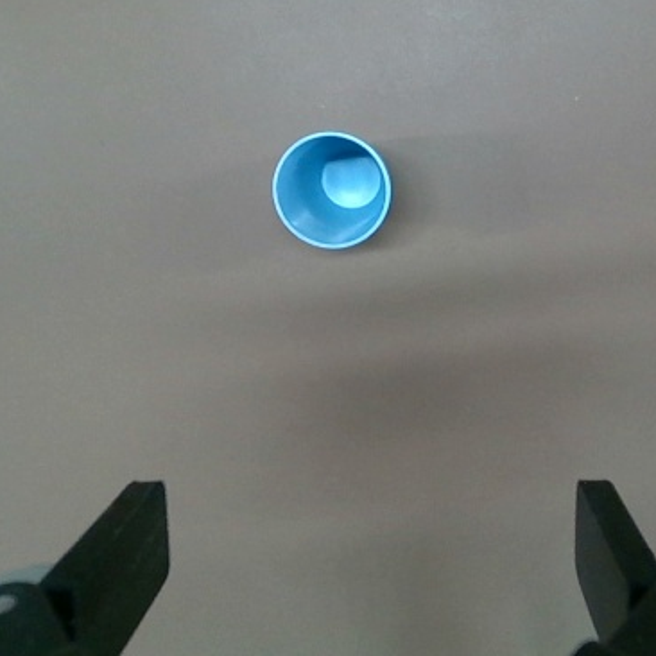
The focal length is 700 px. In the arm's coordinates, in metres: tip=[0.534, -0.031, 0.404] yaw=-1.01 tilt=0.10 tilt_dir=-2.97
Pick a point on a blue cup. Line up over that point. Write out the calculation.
Blue cup: at (330, 180)
Spot straight below the gripper: (424, 219)
Error right in the image ≈ -0.076 m
Error up in the image ≈ 0.033 m
Image right, in the arm's axes = (cos(yaw), sin(yaw)) = (cos(-1.01), sin(-1.01)) = (0.532, -0.847)
Image up, in the arm's axes = (-sin(yaw), cos(yaw)) = (0.847, 0.532)
Move = error right · image right + error up · image up = -0.076 · (0.532, -0.847) + 0.033 · (0.847, 0.532) = (-0.012, 0.082) m
Goal = tip + move = (0.534, -0.031) + (-0.012, 0.082) = (0.522, 0.051) m
Distance to move = √((-0.012)² + 0.082²) = 0.083 m
Lined up to begin with (within 0.02 m)? 0.083 ≥ 0.02, so no
